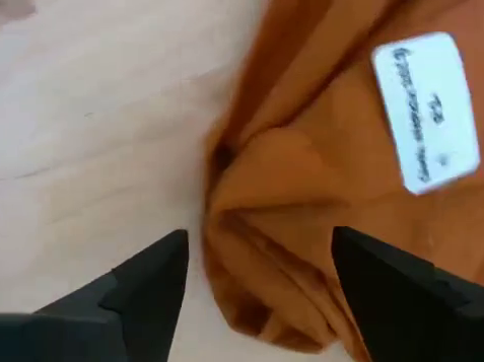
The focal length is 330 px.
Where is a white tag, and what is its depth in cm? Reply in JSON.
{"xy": [418, 63], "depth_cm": 11.1}
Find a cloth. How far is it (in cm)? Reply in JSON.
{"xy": [303, 175], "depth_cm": 11.5}
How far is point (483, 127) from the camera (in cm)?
12.3
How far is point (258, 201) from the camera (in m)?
0.12
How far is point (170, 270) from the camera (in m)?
0.08
